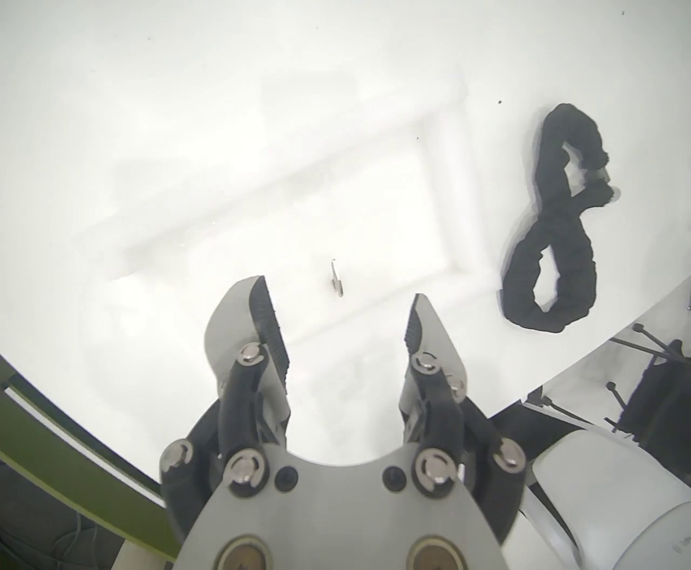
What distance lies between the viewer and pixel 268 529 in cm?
4.9

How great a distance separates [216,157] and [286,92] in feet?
0.223

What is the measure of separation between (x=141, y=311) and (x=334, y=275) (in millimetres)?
163

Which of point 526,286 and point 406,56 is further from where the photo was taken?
point 526,286

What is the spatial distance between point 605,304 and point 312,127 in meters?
0.411

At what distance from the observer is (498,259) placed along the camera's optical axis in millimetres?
258

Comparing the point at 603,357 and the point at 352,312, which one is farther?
the point at 603,357

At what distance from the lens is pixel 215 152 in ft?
0.593

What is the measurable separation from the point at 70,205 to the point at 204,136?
0.361ft

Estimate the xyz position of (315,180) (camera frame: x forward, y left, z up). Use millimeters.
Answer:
(192, 17, 85)

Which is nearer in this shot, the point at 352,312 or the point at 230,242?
the point at 230,242

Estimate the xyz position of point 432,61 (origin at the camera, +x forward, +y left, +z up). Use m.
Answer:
(0.187, -0.072, 0.177)

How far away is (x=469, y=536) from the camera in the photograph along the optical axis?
0.155ft

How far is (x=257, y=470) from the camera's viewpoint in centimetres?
5.8

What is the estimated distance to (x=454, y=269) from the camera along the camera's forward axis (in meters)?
0.247

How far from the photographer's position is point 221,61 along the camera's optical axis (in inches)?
6.43

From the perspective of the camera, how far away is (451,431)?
0.226ft

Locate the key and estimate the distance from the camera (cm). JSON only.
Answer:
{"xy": [336, 278], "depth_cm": 22.3}
